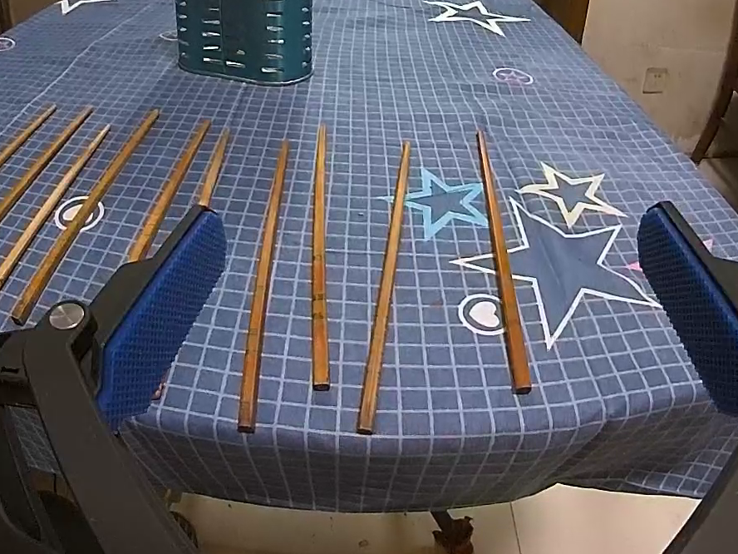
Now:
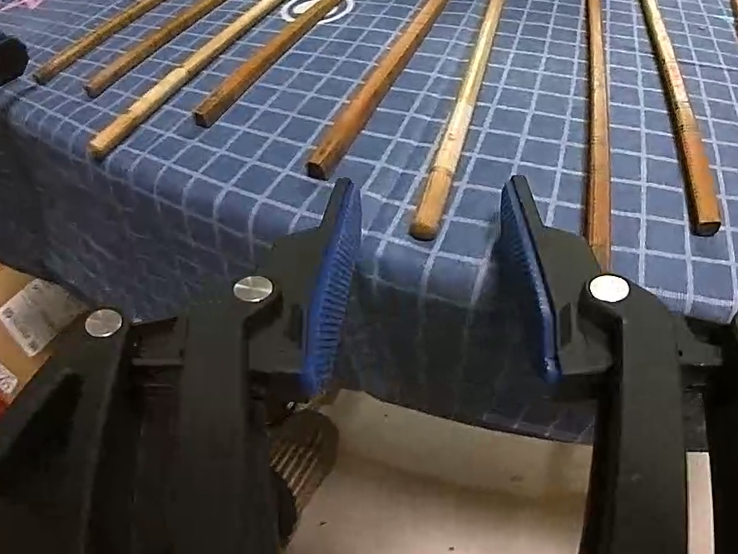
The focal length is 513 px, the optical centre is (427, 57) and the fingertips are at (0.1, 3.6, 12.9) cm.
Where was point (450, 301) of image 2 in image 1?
[177, 433]
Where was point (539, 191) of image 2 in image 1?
[218, 366]
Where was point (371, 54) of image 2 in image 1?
[116, 262]
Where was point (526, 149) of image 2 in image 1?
[212, 336]
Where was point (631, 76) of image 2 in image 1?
[291, 270]
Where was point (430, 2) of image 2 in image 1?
[156, 209]
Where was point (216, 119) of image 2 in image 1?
[25, 319]
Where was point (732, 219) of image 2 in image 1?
[344, 378]
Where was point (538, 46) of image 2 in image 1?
[228, 249]
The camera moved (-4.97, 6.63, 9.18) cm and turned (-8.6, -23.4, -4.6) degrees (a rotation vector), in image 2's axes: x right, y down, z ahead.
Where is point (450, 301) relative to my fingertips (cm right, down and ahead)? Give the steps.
Same point in image 1: (177, 433)
Lens distortion: too large to triangulate
Depth ≈ 11.6 cm
Right of the camera ≈ 0.6 cm
Down from the camera ≈ 6.0 cm
From the fingertips = (right, down, depth) − fingertips = (0.6, 6.0, 11.6) − (0.1, 3.6, 12.9) = (0.5, 2.4, -1.3) cm
Would the fingertips close on that exact spot? no
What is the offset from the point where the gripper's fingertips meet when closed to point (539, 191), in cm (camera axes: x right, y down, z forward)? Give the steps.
Same point in image 1: (218, 366)
Lens distortion: too large to triangulate
Depth ≈ 13.8 cm
Right of the camera ≈ 3.2 cm
Down from the camera ≈ 3.8 cm
From the fingertips = (right, down, depth) − fingertips = (3.2, 3.8, 13.8) − (0.1, 3.6, 12.9) = (3.1, 0.2, 0.9) cm
Would the fingertips close on that exact spot? maybe
